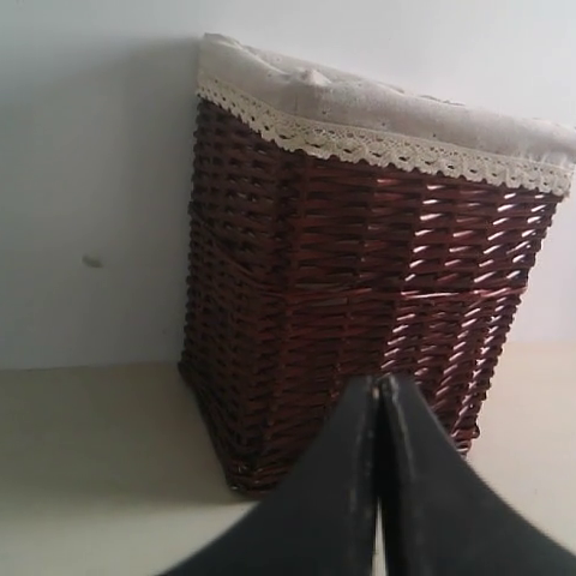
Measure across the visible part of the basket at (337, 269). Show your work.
Real size: about 32.2 cm
Opposite edges: (189, 283), (493, 369)
Apparent size = sqrt((493 - 189)^2 + (369 - 283)^2) = 316 px
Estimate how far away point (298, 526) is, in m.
0.067
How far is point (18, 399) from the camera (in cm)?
56.7
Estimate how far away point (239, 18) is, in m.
0.570
